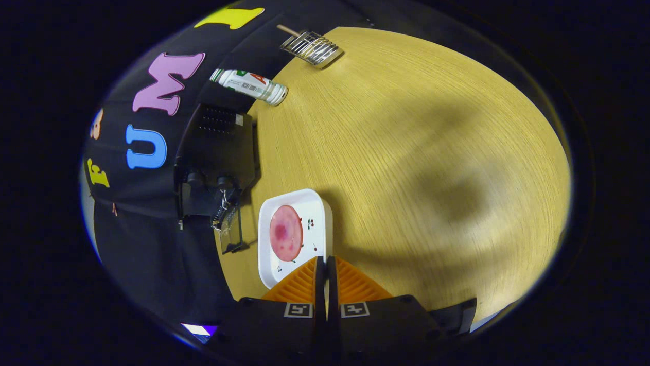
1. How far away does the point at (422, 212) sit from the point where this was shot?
I'd say 135 mm.
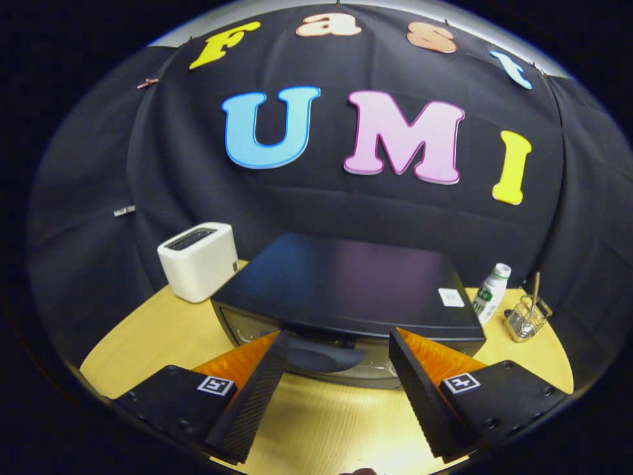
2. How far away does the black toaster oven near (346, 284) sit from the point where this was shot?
I'd say 267 mm.
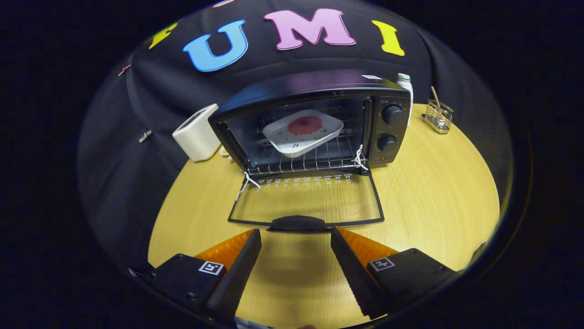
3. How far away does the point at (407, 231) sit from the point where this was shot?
I'd say 176 mm.
